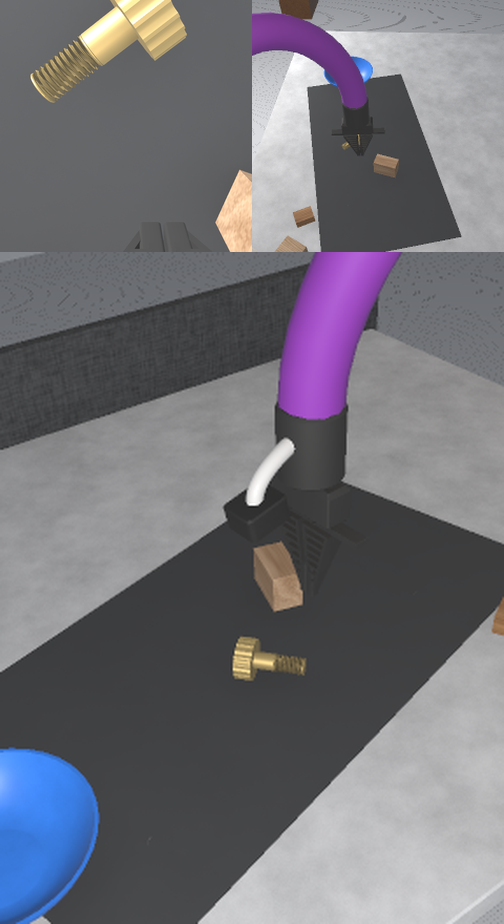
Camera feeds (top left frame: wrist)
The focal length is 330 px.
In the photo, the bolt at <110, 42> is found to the left of the gripper.
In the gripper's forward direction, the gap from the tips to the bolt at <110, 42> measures 1 inch.
